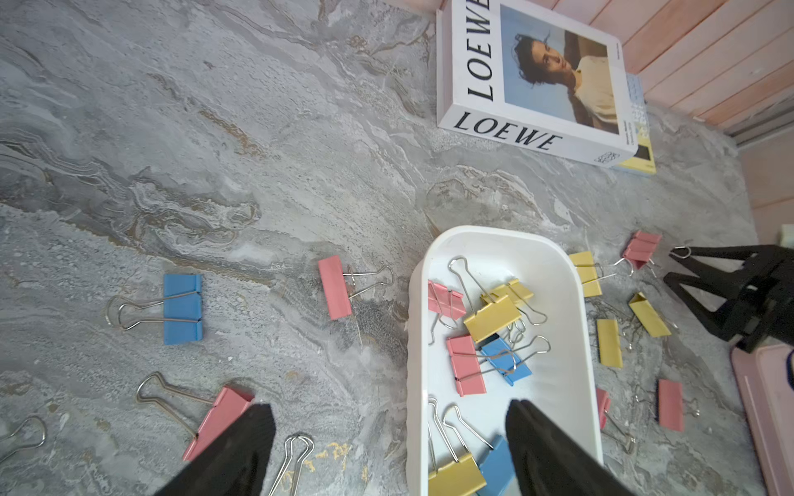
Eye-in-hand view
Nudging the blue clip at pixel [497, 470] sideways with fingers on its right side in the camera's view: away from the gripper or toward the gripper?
toward the gripper
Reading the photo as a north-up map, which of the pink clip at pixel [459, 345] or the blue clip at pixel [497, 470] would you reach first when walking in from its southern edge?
the blue clip
